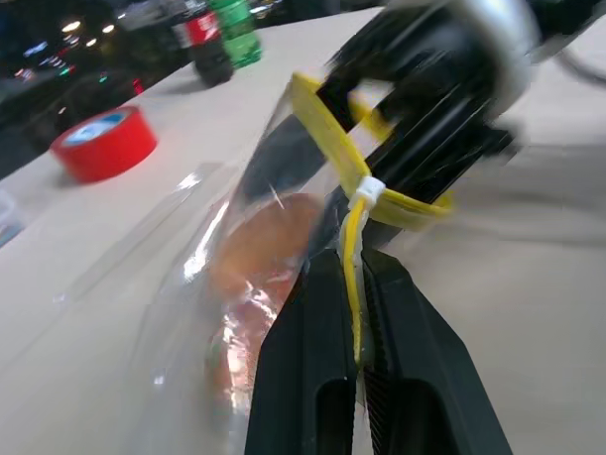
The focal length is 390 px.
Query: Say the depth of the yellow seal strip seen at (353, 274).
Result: Around 8.1 centimeters
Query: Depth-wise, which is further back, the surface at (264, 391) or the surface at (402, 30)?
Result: The surface at (402, 30)
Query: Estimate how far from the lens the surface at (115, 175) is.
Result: Around 44.0 centimeters
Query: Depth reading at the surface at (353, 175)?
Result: Around 10.0 centimeters
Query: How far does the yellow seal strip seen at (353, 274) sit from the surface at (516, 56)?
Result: Around 8.5 centimeters
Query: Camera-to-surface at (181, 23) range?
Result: Around 52.2 centimeters
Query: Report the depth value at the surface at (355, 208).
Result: Around 9.0 centimeters
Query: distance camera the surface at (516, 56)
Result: Around 11.2 centimeters
